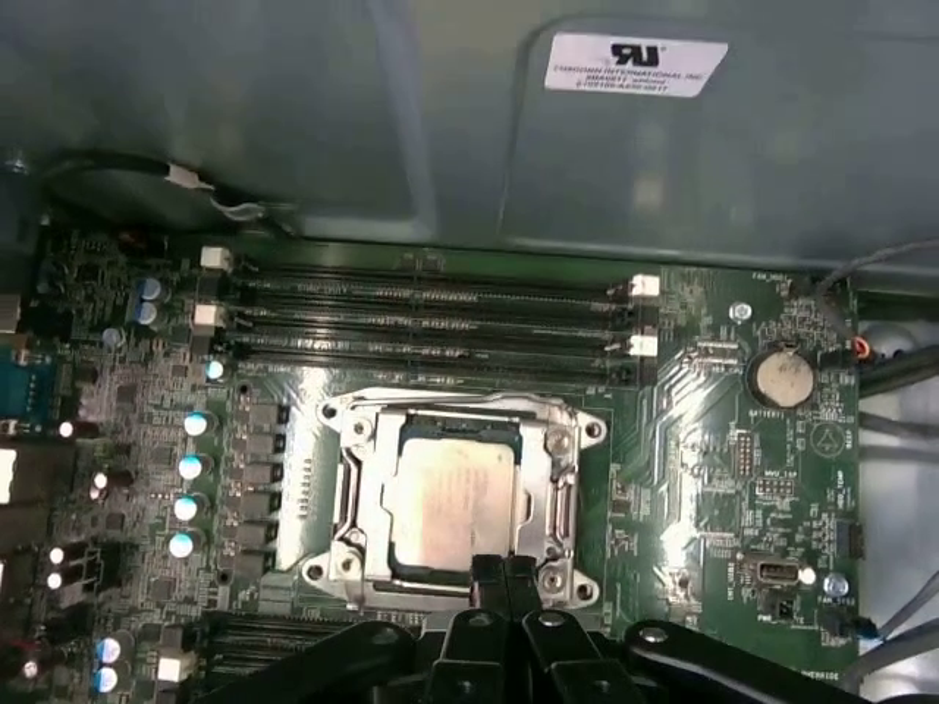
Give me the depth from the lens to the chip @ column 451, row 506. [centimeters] 19.7 cm.
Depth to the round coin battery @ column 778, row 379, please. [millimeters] 203 mm.
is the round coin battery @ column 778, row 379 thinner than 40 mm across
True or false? True.
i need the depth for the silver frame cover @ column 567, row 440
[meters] 0.201 m.
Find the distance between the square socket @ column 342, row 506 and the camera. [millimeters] 200 mm.
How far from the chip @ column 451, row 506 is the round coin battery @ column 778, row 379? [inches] 4.8 in.
